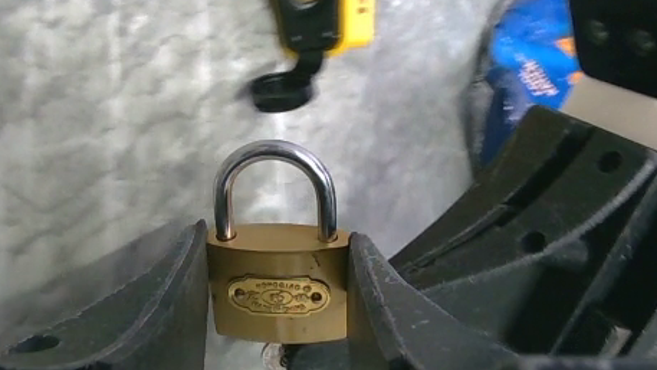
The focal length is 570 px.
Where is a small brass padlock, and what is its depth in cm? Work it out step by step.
Pixel: (278, 275)
Edge pixels: (275, 341), (281, 141)
Size in the image = √((281 - 275)² + (341 - 141)²) = 200 px
Actual size ≈ 5.0 cm
Depth = focal length × actual size / size in the image = 570 × 5.0 / 200 = 14.2 cm
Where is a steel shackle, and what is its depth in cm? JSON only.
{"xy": [282, 151], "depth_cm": 13.5}
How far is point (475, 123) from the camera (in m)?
0.394
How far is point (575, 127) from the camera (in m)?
0.182
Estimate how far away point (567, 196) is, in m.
0.171
